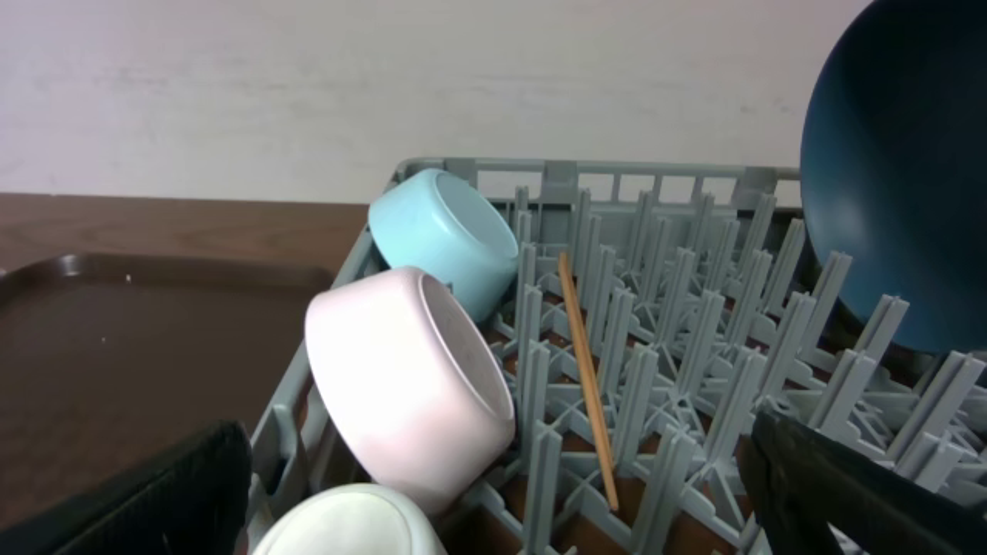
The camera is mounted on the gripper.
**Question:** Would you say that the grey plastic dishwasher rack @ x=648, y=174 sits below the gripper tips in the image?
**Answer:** No

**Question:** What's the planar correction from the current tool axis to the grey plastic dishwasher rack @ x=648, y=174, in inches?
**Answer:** Right by 5.9 in, down by 1.6 in

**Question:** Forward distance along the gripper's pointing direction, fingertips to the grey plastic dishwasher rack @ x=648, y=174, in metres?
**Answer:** Around 0.404 m

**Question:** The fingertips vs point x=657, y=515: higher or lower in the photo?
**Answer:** Higher

